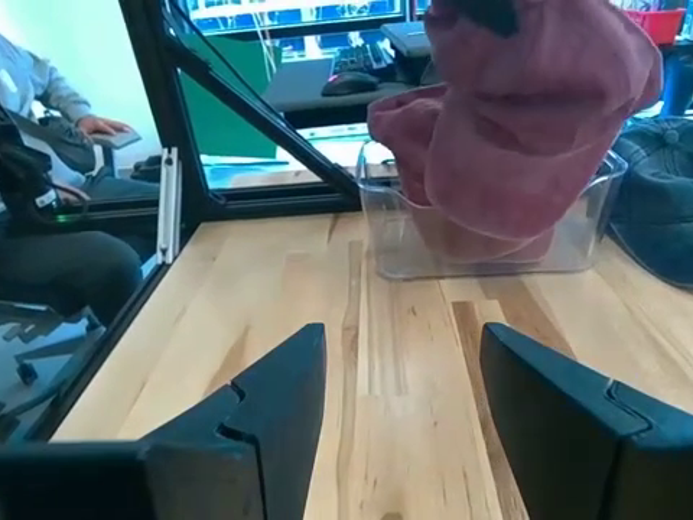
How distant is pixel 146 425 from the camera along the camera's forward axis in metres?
0.36

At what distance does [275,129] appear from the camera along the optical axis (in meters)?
0.60

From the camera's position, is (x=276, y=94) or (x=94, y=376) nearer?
(x=94, y=376)

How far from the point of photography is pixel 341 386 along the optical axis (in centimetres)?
36.9

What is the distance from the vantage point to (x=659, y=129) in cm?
52.6

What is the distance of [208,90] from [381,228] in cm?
30.1

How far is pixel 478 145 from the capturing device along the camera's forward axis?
1.234 feet

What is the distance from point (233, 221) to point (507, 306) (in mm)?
393

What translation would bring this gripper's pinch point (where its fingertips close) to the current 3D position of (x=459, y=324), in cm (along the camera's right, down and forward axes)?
(8.7, 3.9, 30.8)

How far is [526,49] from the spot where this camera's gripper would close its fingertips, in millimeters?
291

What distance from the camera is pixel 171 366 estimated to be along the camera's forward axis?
0.41 metres

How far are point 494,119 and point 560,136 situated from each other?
0.05 metres

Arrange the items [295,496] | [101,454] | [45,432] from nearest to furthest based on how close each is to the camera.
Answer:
[101,454]
[295,496]
[45,432]

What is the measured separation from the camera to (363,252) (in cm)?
54.6

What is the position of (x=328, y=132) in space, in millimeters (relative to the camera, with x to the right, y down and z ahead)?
(-38, -274, 1010)

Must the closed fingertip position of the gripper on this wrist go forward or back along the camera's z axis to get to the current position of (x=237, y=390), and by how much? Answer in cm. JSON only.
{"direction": "back", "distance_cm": 3.7}

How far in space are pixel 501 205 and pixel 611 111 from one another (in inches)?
4.20

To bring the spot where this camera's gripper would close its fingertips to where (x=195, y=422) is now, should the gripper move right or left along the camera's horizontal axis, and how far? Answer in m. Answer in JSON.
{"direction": "left", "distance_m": 0.035}

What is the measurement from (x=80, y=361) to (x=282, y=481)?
427mm

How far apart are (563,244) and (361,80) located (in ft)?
2.28

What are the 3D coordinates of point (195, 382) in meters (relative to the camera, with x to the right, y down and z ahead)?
(-0.124, 0.101, 0.391)

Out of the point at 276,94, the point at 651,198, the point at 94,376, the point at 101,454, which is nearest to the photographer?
the point at 101,454

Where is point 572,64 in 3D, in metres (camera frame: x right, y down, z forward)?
(0.160, -0.138, 0.322)

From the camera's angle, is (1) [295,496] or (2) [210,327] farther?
(2) [210,327]

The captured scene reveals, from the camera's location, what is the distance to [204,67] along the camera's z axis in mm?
576

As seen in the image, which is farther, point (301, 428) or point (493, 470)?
point (493, 470)

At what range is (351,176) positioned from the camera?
2.113ft
